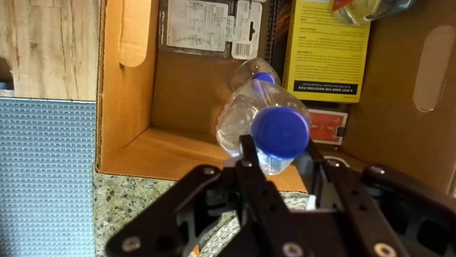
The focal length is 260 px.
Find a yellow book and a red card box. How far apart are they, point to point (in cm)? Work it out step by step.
Yellow book: pixel (326, 64), depth: about 47.3 cm
Red card box: pixel (327, 127), depth: about 51.9 cm
Difference in the image plane: about 11.5 cm
Depth difference = 51.9 - 47.3 = 4.6 cm
Total distance = sqrt(difference in the image plane^2 + depth difference^2) = sqrt(11.5^2 + 4.6^2) = 12.4 cm
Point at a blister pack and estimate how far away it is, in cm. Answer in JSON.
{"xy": [197, 26], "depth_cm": 45.8}
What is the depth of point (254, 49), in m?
0.470
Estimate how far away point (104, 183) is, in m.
0.411
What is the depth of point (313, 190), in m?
0.140
